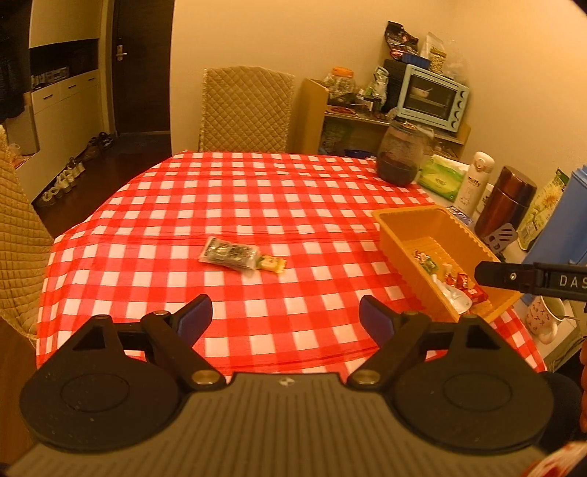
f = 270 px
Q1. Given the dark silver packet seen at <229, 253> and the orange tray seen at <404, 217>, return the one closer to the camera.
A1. Looks like the dark silver packet.

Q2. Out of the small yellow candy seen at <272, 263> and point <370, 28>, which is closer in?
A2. The small yellow candy seen at <272, 263> is closer to the camera.

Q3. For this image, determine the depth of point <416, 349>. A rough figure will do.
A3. The camera is 7 cm from point <416, 349>.

